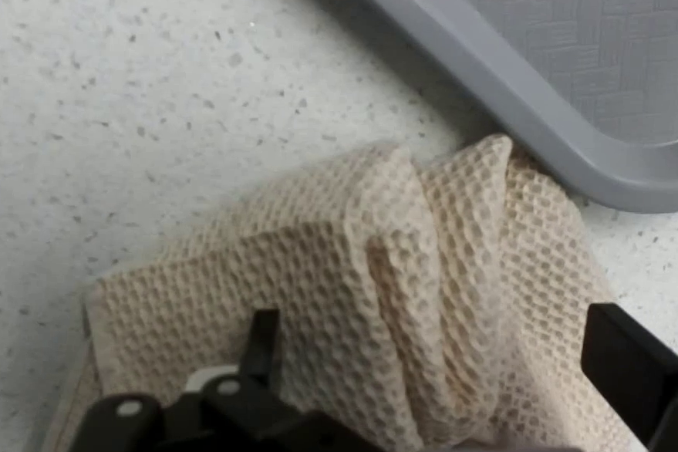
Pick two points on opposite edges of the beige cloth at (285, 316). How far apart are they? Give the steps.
Real size ≈ 18.0 cm
Edges: (91, 332), (608, 292)
Size in pixels = sqrt((608 - 91)^2 + (332 - 292)^2) = 519 px
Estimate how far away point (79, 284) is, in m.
0.210
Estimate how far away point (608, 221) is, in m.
0.213
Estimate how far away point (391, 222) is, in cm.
15.4
